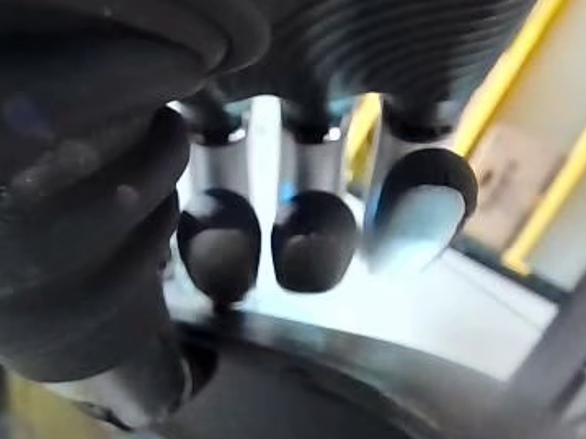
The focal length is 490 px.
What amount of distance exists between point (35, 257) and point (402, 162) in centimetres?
8.5

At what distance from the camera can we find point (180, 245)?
116mm

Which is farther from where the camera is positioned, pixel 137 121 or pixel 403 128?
pixel 403 128

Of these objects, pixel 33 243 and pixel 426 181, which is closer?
pixel 33 243

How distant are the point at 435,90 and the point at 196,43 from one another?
0.056 metres

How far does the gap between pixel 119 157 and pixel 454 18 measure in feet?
0.179

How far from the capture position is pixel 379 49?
0.088 m

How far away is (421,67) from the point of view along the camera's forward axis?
9.4 centimetres

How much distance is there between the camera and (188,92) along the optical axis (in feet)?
0.220

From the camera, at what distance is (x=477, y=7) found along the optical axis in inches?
3.19

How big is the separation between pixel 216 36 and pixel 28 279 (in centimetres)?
3.8

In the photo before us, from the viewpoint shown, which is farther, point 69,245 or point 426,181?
point 426,181

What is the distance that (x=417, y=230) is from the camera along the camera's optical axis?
4.81 inches

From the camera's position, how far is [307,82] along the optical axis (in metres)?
0.100

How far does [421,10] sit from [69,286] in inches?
2.50

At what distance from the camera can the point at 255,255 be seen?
0.401 ft

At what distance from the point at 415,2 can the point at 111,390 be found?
78 millimetres

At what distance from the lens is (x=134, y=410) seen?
0.294 ft

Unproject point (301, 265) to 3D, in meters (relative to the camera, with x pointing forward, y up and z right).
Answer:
(0.128, -0.012, 0.002)

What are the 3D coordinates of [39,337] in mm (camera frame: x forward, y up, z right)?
(63, -16, -35)

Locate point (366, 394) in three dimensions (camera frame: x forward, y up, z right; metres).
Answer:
(0.089, -0.032, 0.014)
